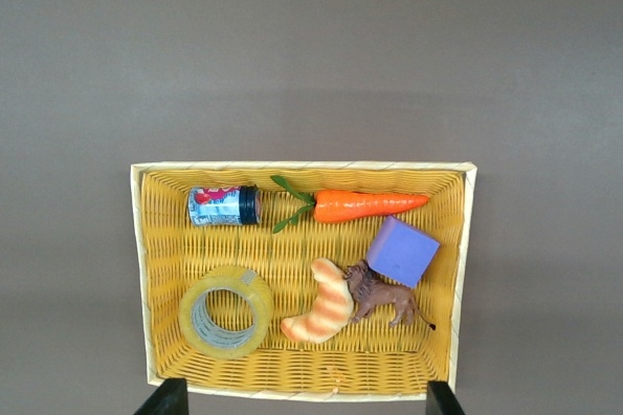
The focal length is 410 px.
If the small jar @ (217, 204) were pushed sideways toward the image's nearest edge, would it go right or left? left
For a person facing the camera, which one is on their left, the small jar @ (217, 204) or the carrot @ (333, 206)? the carrot
